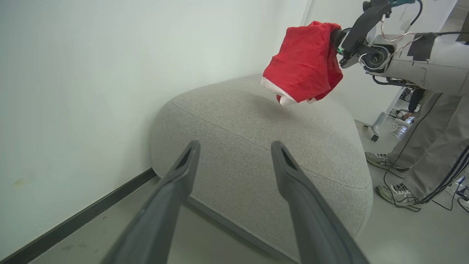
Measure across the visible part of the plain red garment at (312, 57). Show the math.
True span ≈ 17.0 cm
Opposite edges: (291, 96), (331, 23)
Apparent span = √((331 - 291)² + (96 - 23)²) = 83 px
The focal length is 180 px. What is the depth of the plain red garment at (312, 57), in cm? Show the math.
Depth = focal length · true span / apparent span = 180 · 17.0 / 83 = 36.9 cm
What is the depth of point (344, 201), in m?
0.338
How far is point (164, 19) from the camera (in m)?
0.402
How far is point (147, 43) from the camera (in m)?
0.394
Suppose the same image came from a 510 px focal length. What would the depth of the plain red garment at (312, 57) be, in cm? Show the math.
Depth = focal length · true span / apparent span = 510 · 17.0 / 83 = 104.5 cm
